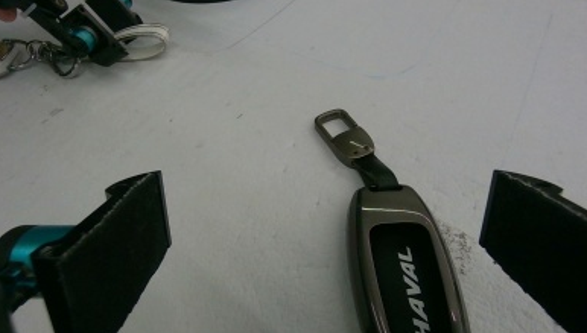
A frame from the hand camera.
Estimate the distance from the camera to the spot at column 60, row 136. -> 0.206 m.
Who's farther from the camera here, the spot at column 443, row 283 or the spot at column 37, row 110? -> The spot at column 37, row 110.
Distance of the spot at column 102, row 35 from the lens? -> 0.226 m.
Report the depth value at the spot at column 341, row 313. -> 0.136 m.
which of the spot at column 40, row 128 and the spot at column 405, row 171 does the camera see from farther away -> The spot at column 40, row 128.
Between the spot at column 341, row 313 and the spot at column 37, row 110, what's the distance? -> 0.235 m.
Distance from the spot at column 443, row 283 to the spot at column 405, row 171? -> 0.068 m.
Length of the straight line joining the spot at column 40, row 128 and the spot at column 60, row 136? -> 0.018 m.
